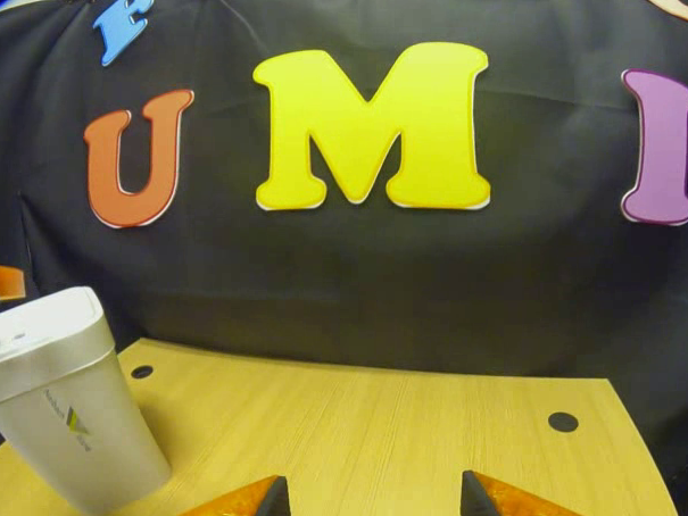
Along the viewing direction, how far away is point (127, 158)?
About 25.1 in
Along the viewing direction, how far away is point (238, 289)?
About 25.6 in
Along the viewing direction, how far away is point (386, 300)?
About 23.4 in
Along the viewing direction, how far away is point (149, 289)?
About 27.7 in
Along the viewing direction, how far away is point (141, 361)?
About 28.7 in
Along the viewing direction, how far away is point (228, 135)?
About 22.6 in
